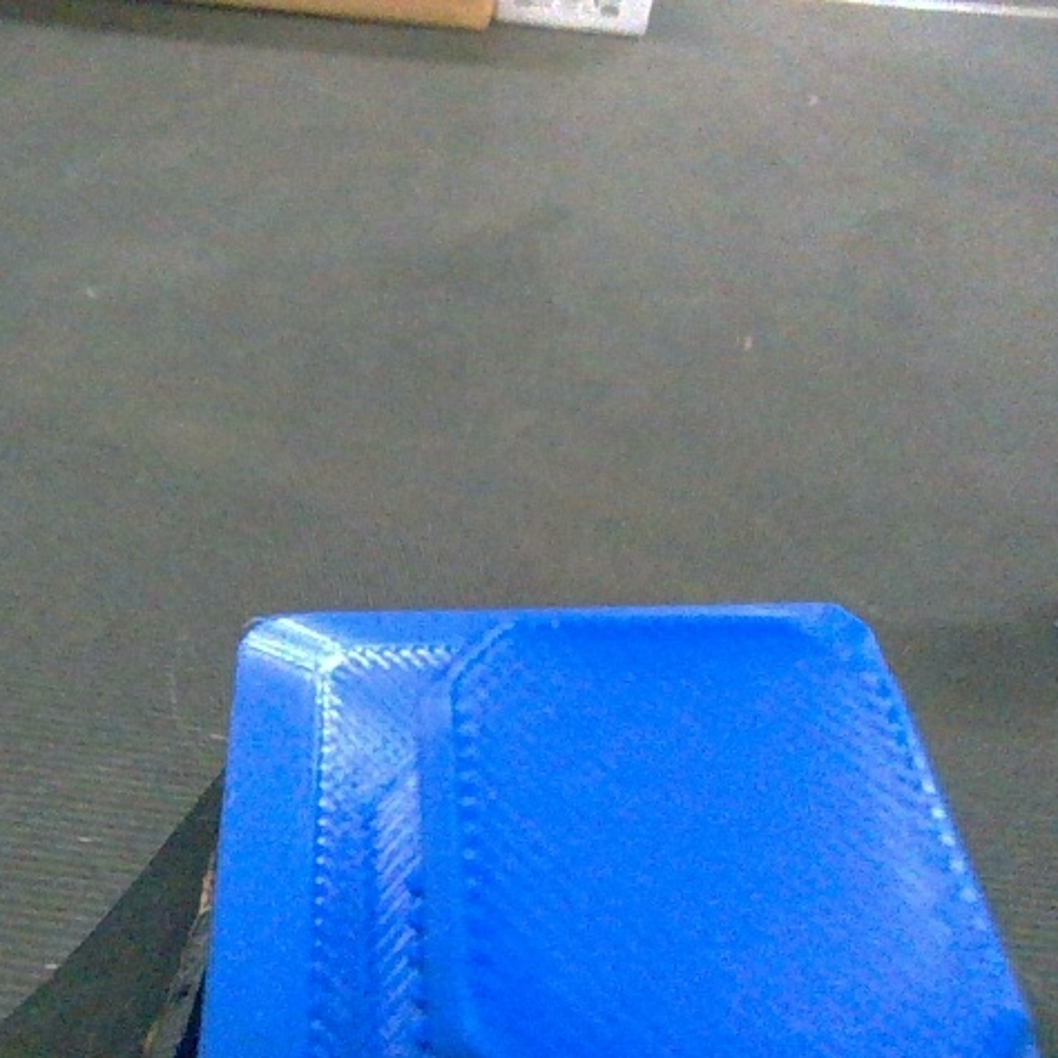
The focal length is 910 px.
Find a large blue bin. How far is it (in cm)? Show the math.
Location: (532, 838)
Edges: (222, 838), (956, 838)
Span in pixels = 956 − 222 = 734 px
True span ≈ 5.0 cm
Depth = focal length × true span / span in pixels = 910 × 5.0 / 734 = 6.2 cm
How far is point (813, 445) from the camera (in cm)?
34.6
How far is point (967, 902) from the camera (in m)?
0.06
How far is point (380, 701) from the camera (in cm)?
6.5
